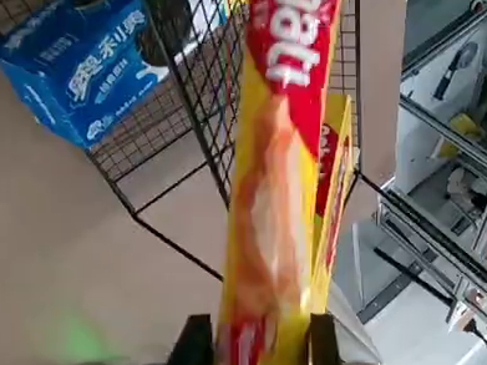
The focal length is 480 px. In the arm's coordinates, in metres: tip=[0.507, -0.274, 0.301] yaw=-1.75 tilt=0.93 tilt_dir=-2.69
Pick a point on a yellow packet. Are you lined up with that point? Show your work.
Yellow packet: at (277, 165)
Spot straight below the gripper: (63, 75)
Gap right in the image ≈ 0.017 m
Gap up in the image ≈ 0.056 m (as if seen from straight overhead; perspective puts the point's pixel below the landing spot)
Image right, in the arm's axes = (cos(yaw), sin(yaw)) = (cos(-1.75), sin(-1.75)) = (-0.178, -0.984)
Image up, in the arm's axes = (-sin(yaw), cos(yaw)) = (0.984, -0.178)
Move = gap right × image right + gap up × image up = 0.017 × (-0.178, -0.984) + 0.056 × (0.984, -0.178) = (0.052, -0.027) m
Goal = tip + move = (0.507, -0.274) + (0.052, -0.027) = (0.559, -0.301) m
Length of the move = √(0.052² + (-0.027)²) = 0.059 m
Lined up (within 0.02 m)? 0.059 ≥ 0.02, so no
